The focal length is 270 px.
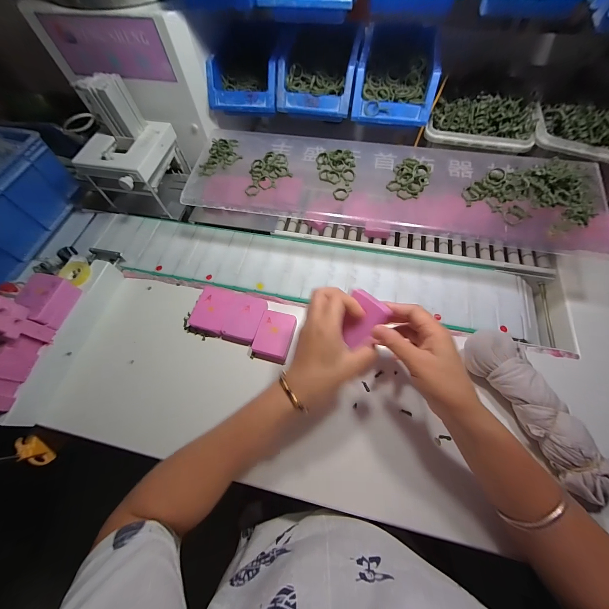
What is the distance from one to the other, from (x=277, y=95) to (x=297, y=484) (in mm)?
588

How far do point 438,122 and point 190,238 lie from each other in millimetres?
467

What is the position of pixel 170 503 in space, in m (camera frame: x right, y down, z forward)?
(-0.131, 0.195, 0.263)

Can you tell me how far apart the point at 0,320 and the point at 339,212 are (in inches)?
19.75

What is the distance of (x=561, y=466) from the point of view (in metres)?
0.308

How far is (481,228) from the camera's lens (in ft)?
1.503

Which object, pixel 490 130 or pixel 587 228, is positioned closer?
pixel 587 228

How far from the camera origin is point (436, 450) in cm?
34.2

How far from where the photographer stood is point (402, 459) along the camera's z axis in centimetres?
34.2

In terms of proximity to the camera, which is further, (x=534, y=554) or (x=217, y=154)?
(x=217, y=154)

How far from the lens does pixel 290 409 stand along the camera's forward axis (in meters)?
0.284

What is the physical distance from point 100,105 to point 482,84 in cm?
63.4

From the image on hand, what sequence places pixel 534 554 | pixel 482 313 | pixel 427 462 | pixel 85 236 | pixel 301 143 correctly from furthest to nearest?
pixel 85 236 → pixel 301 143 → pixel 482 313 → pixel 427 462 → pixel 534 554

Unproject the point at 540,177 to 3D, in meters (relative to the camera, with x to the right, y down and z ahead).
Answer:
(0.330, -0.177, 0.375)

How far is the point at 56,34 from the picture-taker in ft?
1.391

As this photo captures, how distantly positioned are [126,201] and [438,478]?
28.08 inches

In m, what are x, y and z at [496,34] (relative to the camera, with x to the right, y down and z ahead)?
(0.316, -0.444, 0.441)

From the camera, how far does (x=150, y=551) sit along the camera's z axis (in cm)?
21.7

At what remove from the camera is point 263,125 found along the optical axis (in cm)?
65.7

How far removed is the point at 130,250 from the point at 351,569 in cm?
55.6

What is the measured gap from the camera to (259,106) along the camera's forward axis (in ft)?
1.506

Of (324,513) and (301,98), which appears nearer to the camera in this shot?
(324,513)

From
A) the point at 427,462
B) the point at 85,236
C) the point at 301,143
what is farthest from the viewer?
the point at 85,236
